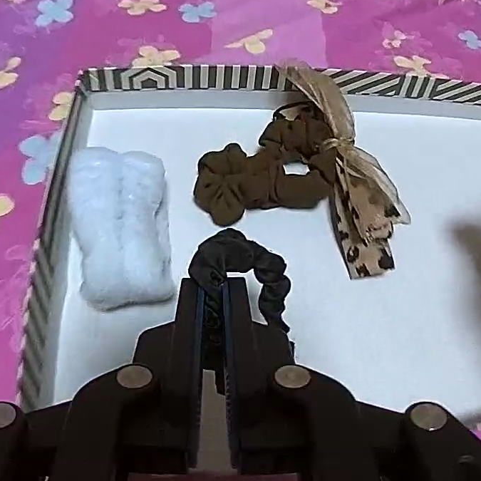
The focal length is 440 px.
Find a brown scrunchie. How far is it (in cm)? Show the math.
Location: (232, 184)
Endpoints: (196, 180), (334, 150)
Size in pixels = sqrt((334 - 196)^2 + (180 - 150)^2) = 141 px
Physical size: about 7.8 cm
Depth = focal length * physical size / size in pixels = 440 * 7.8 / 141 = 24.3 cm
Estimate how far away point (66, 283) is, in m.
0.209
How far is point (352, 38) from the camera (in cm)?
35.9
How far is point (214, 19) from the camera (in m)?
0.379
